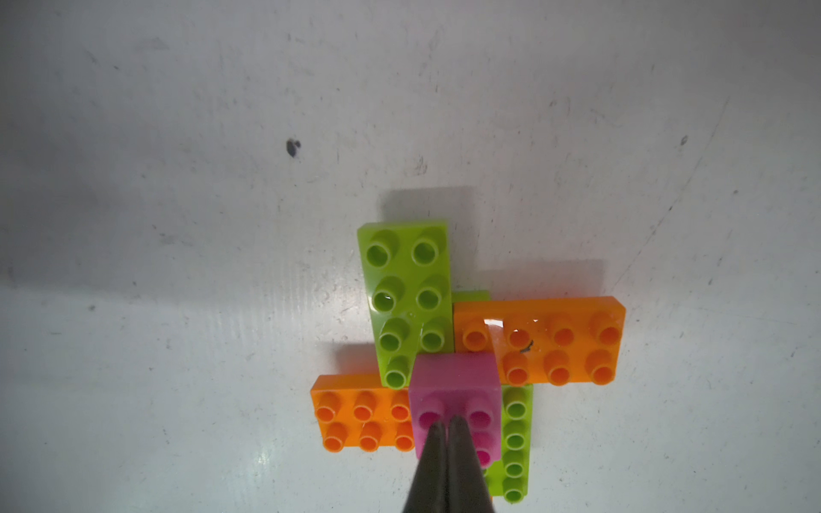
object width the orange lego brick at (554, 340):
3.1 cm
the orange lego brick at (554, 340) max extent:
6.1 cm
